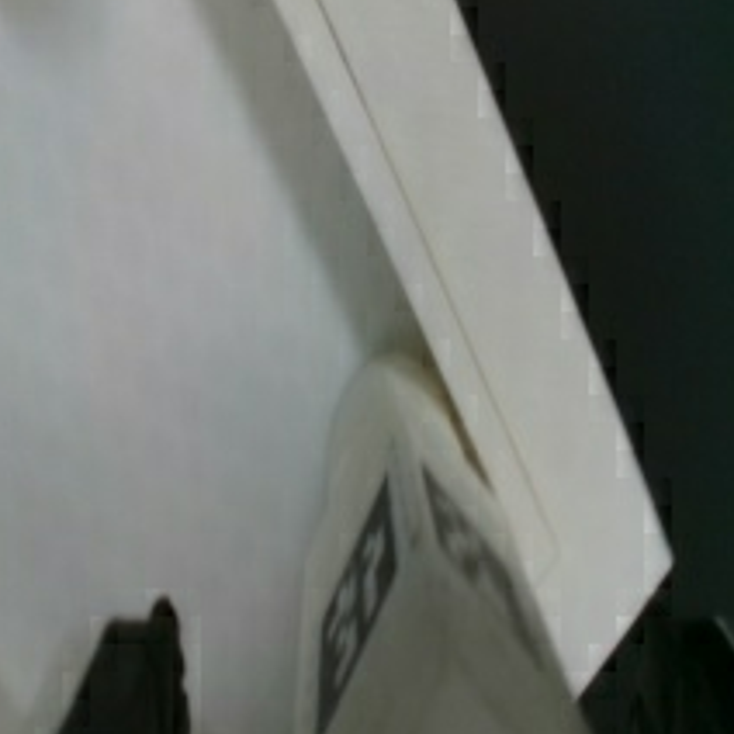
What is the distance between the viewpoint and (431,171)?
0.113 metres

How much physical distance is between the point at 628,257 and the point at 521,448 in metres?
0.051

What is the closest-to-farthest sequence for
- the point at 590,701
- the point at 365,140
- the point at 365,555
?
the point at 365,555 → the point at 365,140 → the point at 590,701

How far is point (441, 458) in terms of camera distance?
0.354 feet

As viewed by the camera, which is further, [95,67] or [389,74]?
[95,67]

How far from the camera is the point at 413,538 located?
0.078m

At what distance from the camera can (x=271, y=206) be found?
0.453 feet

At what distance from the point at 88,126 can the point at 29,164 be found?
15 mm

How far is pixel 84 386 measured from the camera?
0.466ft

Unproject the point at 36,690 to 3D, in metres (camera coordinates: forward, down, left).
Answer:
(0.153, 0.051, 0.092)

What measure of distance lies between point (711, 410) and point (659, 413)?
15 millimetres

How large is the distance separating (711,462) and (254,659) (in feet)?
0.441

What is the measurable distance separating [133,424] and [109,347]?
0.013 metres

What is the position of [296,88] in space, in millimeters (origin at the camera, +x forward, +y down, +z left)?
(134, -39, 17)

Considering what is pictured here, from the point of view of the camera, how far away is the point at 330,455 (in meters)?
0.144

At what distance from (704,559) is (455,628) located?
5.18 inches

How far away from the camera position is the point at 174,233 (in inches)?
5.43

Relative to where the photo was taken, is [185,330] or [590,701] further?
[590,701]

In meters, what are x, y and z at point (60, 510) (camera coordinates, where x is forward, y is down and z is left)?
(0.146, 0.021, 0.081)

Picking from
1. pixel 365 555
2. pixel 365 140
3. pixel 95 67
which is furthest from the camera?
pixel 95 67

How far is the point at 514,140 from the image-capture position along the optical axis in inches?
5.55

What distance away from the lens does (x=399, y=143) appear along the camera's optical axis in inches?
4.40

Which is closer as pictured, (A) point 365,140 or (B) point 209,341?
(A) point 365,140
